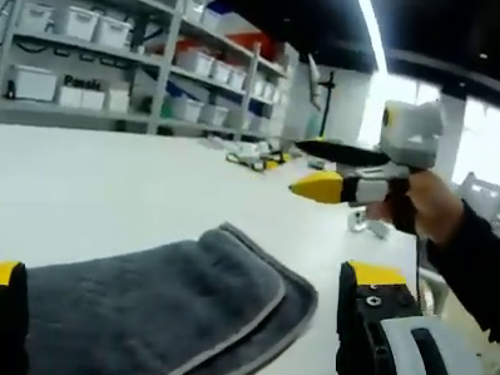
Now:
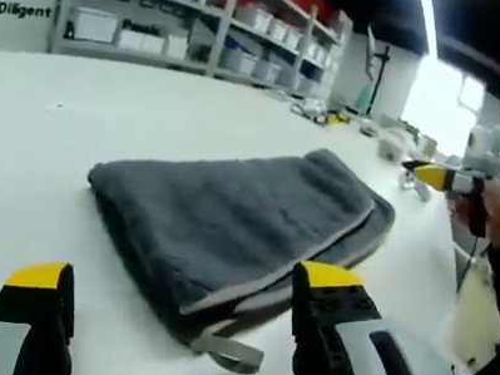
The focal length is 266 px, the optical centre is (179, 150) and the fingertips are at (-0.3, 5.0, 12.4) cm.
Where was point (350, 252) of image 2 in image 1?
[226, 373]
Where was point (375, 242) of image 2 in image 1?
[279, 345]
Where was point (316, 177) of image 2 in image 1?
[200, 273]
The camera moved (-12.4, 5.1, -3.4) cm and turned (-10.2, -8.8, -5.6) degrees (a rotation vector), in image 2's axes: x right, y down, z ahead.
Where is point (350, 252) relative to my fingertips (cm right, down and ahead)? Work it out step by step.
Match in image 1: (226, 373)
Lens distortion: too large to triangulate
Depth ≈ 20.8 cm
Right of the camera ≈ 16.9 cm
Down from the camera ≈ 10.1 cm
Offset = (right, down, depth) - fingertips = (16.9, 10.1, 20.8) - (-0.3, 5.0, 12.4) = (17.2, 5.1, 8.4) cm
Between the fingers? no
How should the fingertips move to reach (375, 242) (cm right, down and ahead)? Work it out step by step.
Match in image 1: (279, 345)
Lens distortion: too large to triangulate
Depth ≈ 23.6 cm
Right of the camera ≈ 23.1 cm
Down from the camera ≈ 10.9 cm
Offset = (right, down, depth) - fingertips = (23.1, 10.9, 23.6) - (-0.3, 5.0, 12.4) = (23.4, 5.9, 11.2) cm
Between the fingers? no
